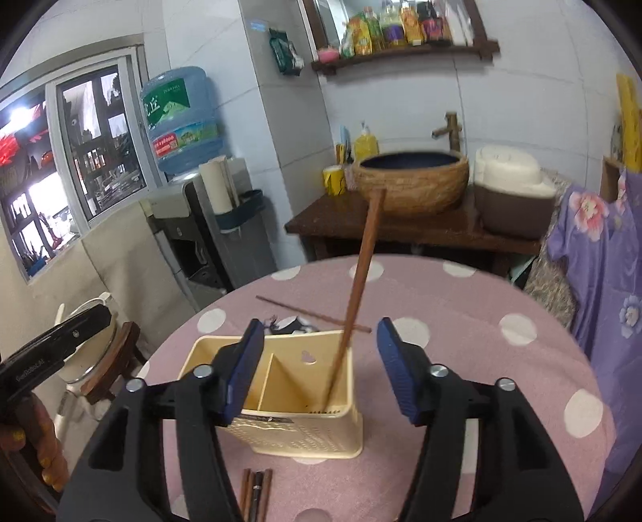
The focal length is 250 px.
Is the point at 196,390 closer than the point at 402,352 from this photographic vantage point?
Yes

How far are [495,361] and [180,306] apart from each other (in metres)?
1.164

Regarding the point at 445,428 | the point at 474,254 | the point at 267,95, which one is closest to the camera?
the point at 445,428

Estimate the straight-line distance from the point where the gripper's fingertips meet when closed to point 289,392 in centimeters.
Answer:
12.5

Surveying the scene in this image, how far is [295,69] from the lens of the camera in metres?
0.686

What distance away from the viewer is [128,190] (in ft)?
2.568

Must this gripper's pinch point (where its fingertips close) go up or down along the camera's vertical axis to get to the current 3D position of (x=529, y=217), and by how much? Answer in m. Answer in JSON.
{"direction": "up", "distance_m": 0.133}

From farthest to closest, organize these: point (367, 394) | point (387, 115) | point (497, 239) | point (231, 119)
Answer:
1. point (387, 115)
2. point (231, 119)
3. point (497, 239)
4. point (367, 394)

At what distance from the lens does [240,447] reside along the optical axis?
0.235m

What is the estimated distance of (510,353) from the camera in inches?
10.04

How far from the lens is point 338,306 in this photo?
43.6cm

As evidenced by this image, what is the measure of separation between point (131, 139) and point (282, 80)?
0.676 m

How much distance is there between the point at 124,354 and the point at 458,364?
26.10 inches

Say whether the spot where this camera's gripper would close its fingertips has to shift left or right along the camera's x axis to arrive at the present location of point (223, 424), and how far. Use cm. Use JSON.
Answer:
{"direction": "left", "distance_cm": 3.2}

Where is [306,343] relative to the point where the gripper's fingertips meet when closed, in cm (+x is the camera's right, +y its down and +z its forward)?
(-1.2, 3.1, 6.4)

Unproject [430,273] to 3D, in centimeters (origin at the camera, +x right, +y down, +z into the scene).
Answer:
(21.6, 2.5, 45.1)

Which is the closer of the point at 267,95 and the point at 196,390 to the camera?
the point at 196,390

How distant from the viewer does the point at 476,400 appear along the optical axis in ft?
0.200

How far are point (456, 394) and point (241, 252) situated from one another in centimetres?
90.4

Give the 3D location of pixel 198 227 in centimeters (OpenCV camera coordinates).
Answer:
(-38.9, -10.5, 72.0)

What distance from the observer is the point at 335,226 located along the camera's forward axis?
28.97 inches

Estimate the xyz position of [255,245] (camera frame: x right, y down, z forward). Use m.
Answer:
(-0.256, -0.060, 0.960)

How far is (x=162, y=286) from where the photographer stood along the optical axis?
91.5 centimetres

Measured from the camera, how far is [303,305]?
18.00 inches

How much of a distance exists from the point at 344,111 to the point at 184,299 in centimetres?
111.9

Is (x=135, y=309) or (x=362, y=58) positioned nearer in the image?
(x=362, y=58)

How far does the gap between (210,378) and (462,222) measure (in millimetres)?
682
